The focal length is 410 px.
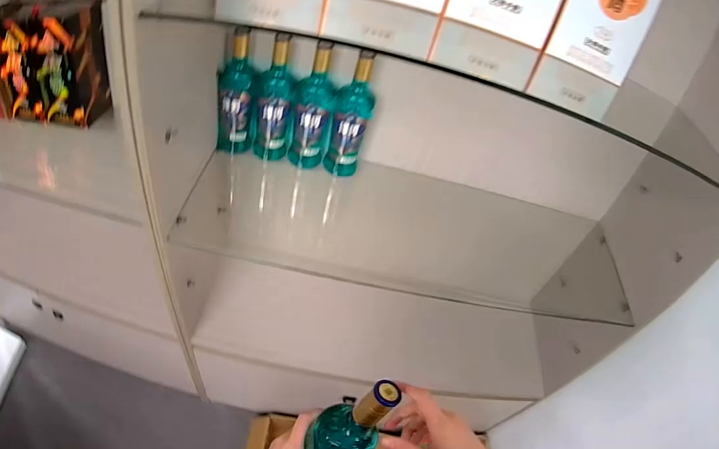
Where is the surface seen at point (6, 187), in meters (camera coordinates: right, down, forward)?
(-1.179, -0.118, 0.969)

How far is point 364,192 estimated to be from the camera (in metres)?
0.953

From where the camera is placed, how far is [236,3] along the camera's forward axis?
0.546 metres

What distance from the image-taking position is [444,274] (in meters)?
1.136

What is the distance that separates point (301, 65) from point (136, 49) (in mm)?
401

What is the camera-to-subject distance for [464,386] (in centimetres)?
115.4

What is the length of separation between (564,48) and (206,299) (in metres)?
0.965

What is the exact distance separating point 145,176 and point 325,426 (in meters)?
0.416

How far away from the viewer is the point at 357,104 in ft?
2.437

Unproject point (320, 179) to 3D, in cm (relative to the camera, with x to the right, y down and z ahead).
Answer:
(-8.8, -10.2, 90.1)

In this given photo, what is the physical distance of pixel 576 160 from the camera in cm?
88.9

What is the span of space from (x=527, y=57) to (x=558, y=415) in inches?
37.36

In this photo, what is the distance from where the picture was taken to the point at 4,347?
122.3cm

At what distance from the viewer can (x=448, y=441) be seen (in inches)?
13.23

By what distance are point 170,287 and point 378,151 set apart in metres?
0.531

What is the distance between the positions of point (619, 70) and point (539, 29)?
191 mm

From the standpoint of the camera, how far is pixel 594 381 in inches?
34.18

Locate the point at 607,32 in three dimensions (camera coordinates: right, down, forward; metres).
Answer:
(0.429, -0.320, 0.537)
